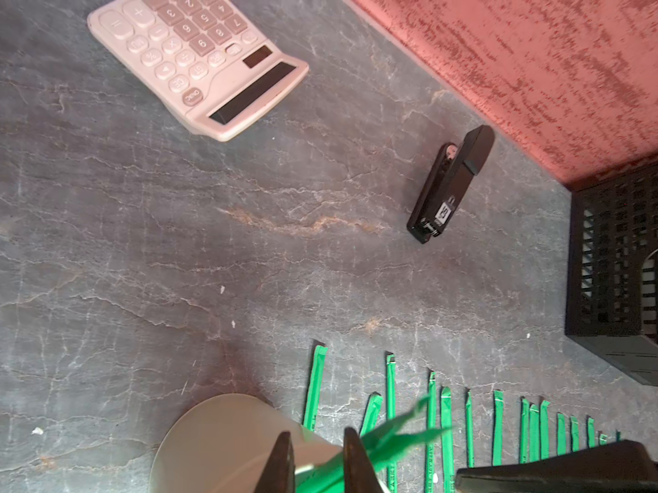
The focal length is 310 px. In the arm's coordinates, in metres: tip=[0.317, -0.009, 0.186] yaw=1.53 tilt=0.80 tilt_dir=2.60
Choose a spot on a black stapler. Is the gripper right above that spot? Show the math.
Black stapler: at (459, 164)
Spot straight below the gripper: (221, 381)
Offset right in the image ≈ 0.246 m
Offset up in the image ≈ 0.220 m
Image right, in the arm's axes = (cos(yaw), sin(yaw)) = (cos(1.53), sin(1.53)) = (0.041, 0.999)
Image up, in the arm's axes = (-sin(yaw), cos(yaw)) = (-0.999, 0.041)
Move = offset right × image right + offset up × image up = 0.246 × (0.041, 0.999) + 0.220 × (-0.999, 0.041) = (-0.210, 0.255) m
New position = tip + move = (0.317, -0.009) + (-0.210, 0.255) = (0.107, 0.246) m
Distance to move = √((-0.210)² + 0.255²) = 0.330 m
Lined up (within 0.02 m)? 0.330 ≥ 0.02, so no
